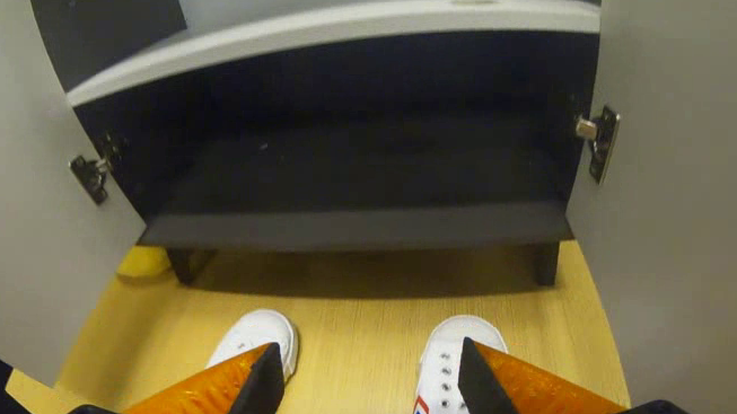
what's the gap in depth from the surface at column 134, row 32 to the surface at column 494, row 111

132 mm.

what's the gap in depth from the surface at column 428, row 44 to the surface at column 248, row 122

99 mm.

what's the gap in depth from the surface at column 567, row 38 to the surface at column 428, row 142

204 mm.

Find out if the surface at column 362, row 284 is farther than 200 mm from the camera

Yes.

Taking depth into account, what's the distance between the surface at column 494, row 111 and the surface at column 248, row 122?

375 mm.

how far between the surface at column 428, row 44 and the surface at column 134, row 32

391 mm.

